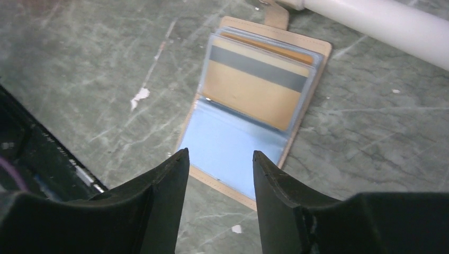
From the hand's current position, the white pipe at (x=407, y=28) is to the right.
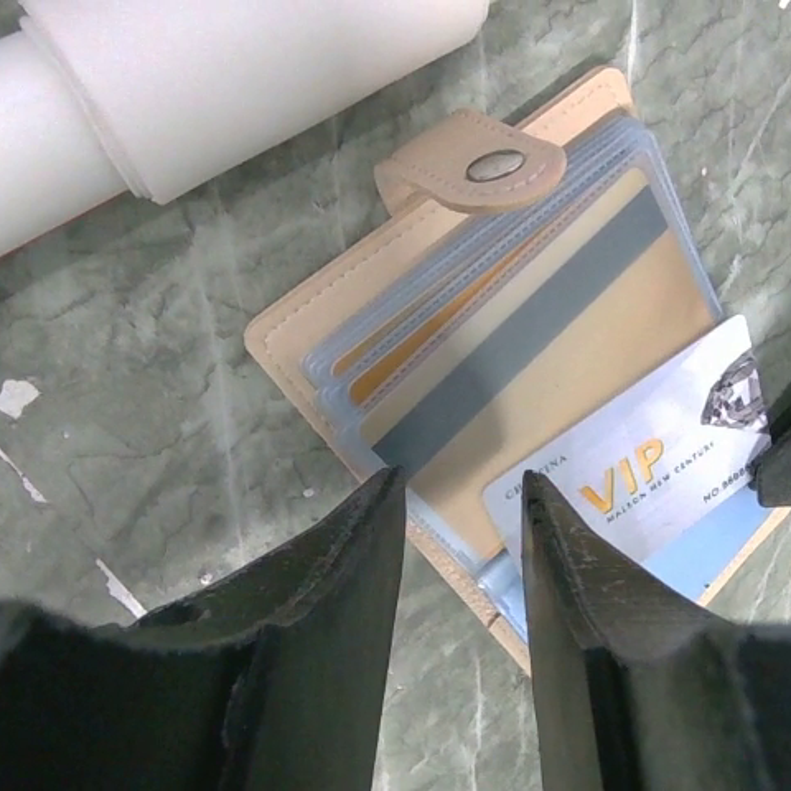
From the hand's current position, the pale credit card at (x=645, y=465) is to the right.
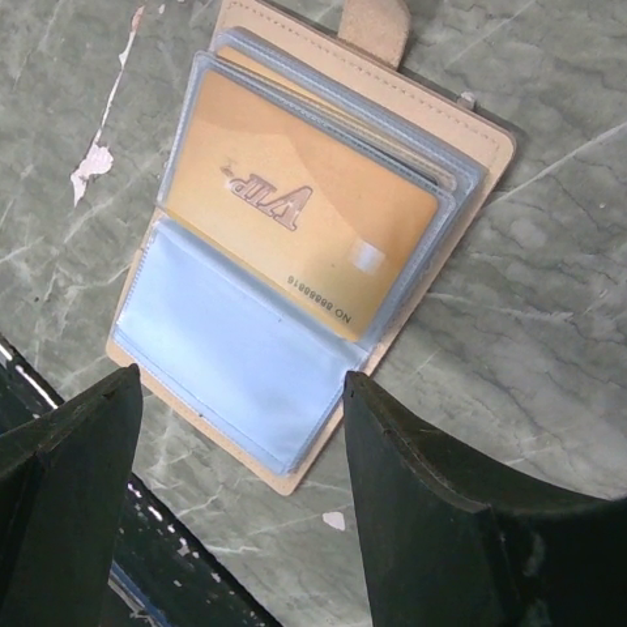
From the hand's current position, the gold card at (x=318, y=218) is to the right.
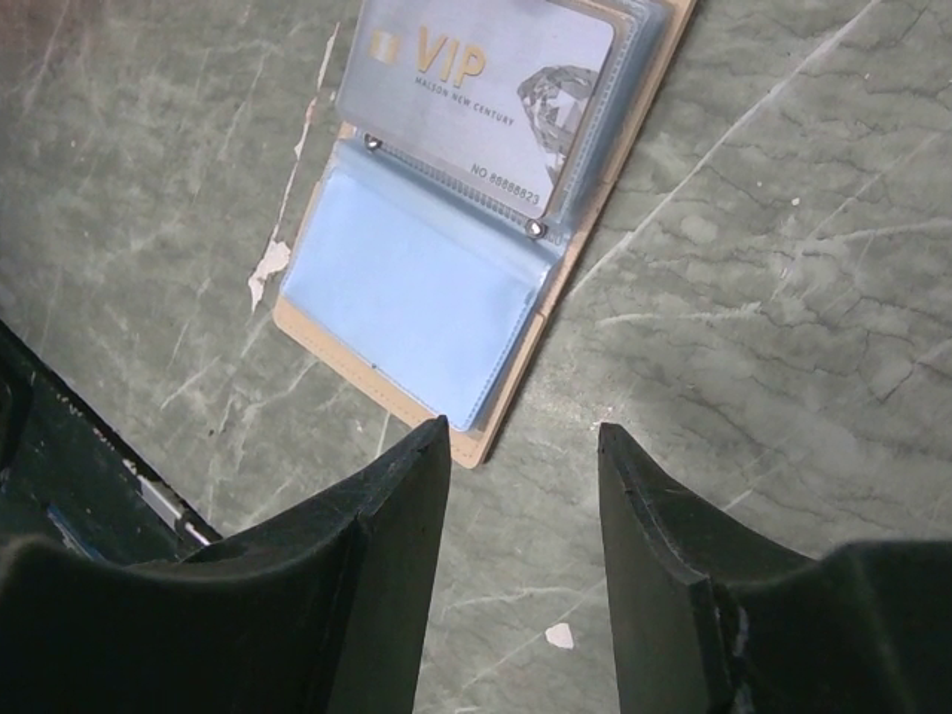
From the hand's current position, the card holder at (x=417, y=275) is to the left.
